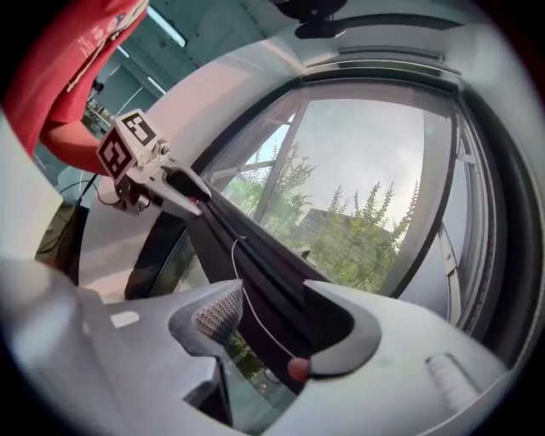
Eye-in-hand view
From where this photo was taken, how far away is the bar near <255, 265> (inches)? 6.4 inches
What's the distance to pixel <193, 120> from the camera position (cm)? 32.6 centimeters
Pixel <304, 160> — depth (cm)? 55.0 centimeters
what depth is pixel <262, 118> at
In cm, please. 44.7 centimeters
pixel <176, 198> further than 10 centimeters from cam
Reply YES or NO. YES
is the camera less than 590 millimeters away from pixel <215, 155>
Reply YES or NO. YES
